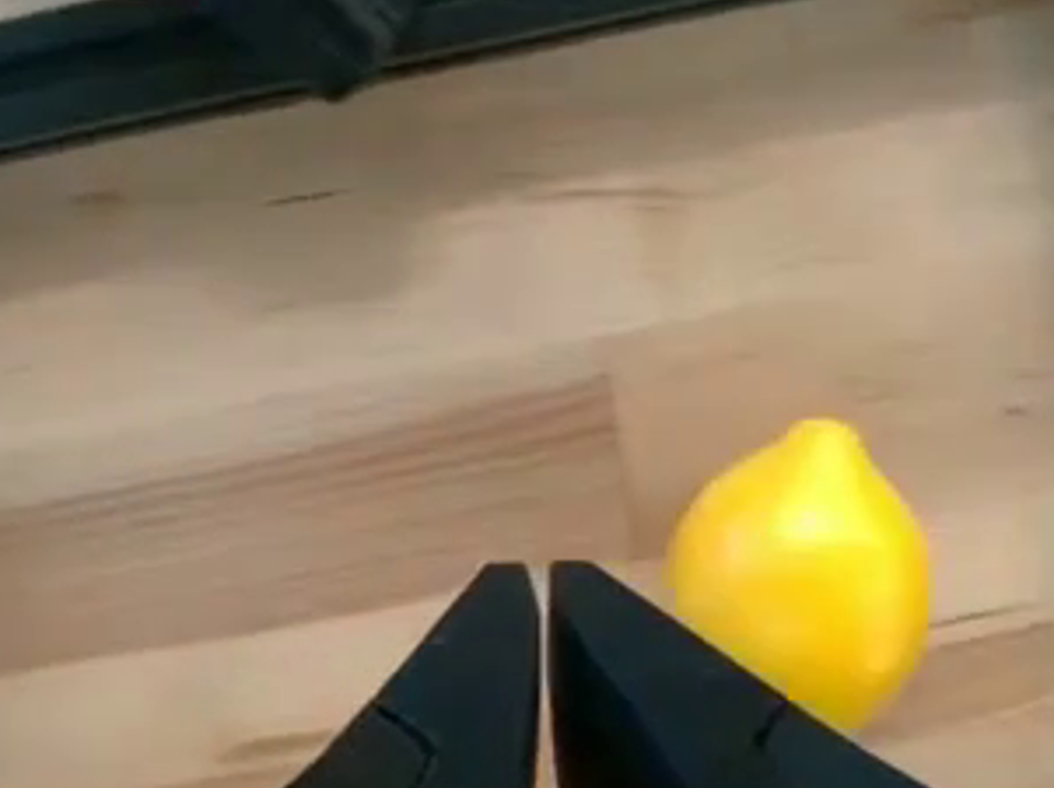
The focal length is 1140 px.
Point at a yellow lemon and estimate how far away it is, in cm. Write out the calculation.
Position in the image: (800, 558)
Edges: (711, 480), (918, 647)
Apparent span = √((918 − 711)² + (647 − 480)²) = 266 px
Actual span ≈ 4.2 cm
Distance from the camera = focal length × actual span / apparent span = 1140 × 4.2 / 266 = 18.0 cm
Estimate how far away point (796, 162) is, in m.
0.21
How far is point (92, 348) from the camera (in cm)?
21.4
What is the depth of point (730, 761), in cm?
6.6
